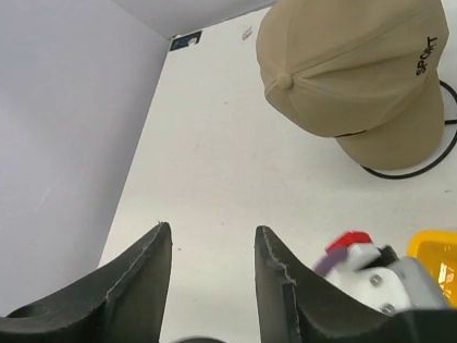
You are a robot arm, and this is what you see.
Starting from the centre of the picture, which direction leads away from the tan hat, left or right?
Answer: left
Does the red cap seen at (354, 236) miss out on being the more distant of it and the tan hat from the lens?
Answer: yes
Suppose the photo is turned upside down. Does the tan hat end up nearer the top than the red cap seen at (354, 236)?
Answer: no
